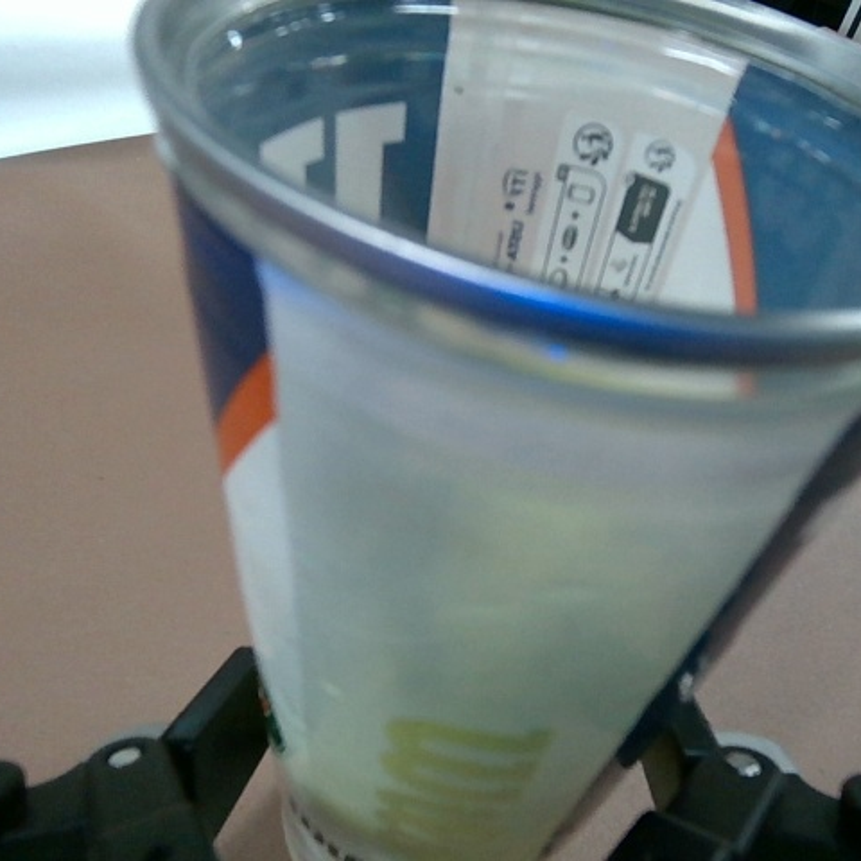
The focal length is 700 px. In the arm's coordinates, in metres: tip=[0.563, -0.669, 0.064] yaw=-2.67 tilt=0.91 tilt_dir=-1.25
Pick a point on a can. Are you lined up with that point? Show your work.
Can: pixel (512, 451)
Spot straight below the gripper: (428, 796)
Gap right in the picture ≈ -0.006 m (measured in the arm's xy plane; from this camera angle, the point appears right of the landing spot)
Gap up in the picture ≈ -0.026 m (measured in the arm's xy plane; from this camera angle, the point appears above the landing spot)
Picture right, in the arm's axes = (cos(yaw), sin(yaw)) = (cos(-2.67), sin(-2.67)) = (-0.891, -0.454)
Picture up, in the arm's axes = (-sin(yaw), cos(yaw)) = (0.454, -0.891)
Move = gap right · picture right + gap up · picture up = -0.006 · (-0.891, -0.454) + (-0.026) · (0.454, -0.891) = (-0.006, 0.026) m
Goal = tip + move = (0.563, -0.669) + (-0.006, 0.026) = (0.557, -0.643) m
Length of the move = √((-0.006)² + 0.026²) = 0.027 m
Lined up (within 0.02 m)? 0.027 ≥ 0.02, so no
